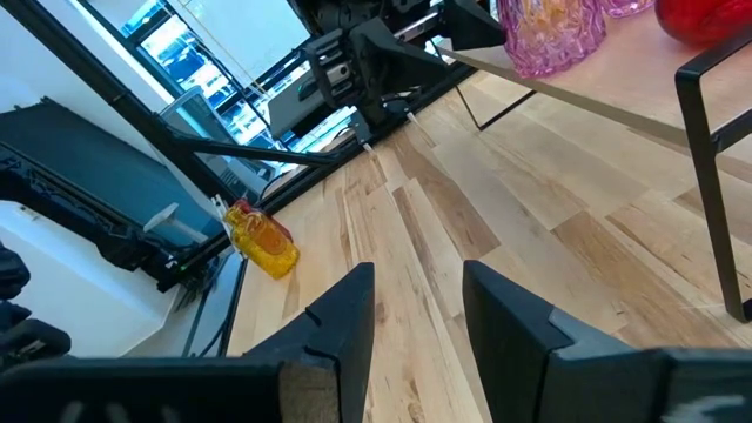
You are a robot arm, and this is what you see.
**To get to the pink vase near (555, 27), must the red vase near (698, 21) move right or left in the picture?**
left

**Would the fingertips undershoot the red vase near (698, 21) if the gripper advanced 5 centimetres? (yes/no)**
yes

